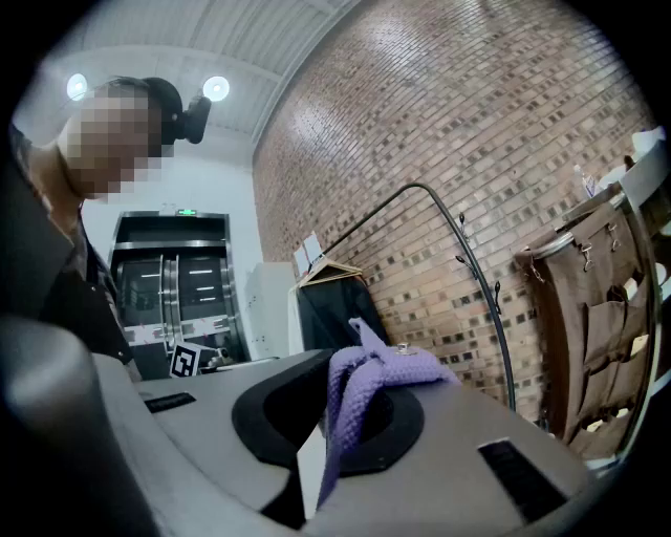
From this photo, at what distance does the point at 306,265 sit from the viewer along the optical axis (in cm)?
166.8

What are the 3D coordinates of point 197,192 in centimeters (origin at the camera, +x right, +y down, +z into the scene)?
(-269.3, -147.9, 236.9)

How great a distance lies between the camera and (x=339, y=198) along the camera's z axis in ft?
4.225

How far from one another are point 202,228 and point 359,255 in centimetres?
278.4

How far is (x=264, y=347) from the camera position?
64.26 inches

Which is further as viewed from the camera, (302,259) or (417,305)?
(302,259)

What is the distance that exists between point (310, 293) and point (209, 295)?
208.2 cm

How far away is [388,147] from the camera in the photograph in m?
0.923

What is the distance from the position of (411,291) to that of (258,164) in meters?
3.967

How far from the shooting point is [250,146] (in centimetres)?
362.2

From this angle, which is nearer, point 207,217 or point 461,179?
point 461,179

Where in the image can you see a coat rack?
(493, 305)

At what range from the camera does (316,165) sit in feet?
4.958

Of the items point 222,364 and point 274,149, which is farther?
point 274,149

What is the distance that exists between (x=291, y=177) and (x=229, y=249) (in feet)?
5.170

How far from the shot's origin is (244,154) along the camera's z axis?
3.375 m

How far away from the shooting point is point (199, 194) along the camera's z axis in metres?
2.385

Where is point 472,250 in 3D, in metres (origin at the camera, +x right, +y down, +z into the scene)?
(0.682, -0.088, 0.643)
